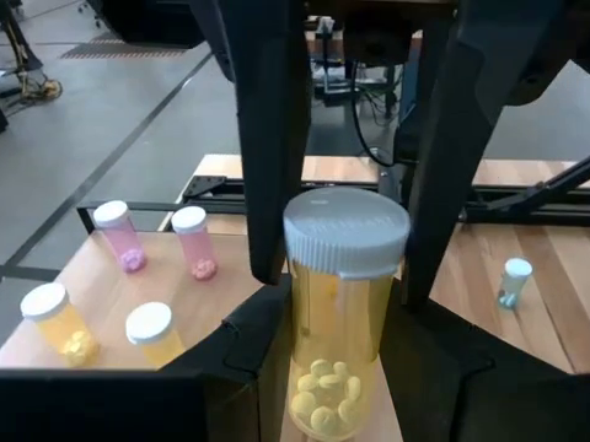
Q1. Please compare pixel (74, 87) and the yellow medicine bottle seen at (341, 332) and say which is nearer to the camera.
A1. The yellow medicine bottle seen at (341, 332).

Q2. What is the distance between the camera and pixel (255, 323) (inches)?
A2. Approximately 2.9 in.

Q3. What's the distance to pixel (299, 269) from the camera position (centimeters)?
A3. Approximately 8.7 cm.

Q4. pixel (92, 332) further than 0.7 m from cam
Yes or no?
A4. No.

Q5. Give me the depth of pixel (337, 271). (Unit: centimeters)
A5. Approximately 8.1 cm.

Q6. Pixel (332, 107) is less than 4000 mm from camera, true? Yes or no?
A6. Yes.

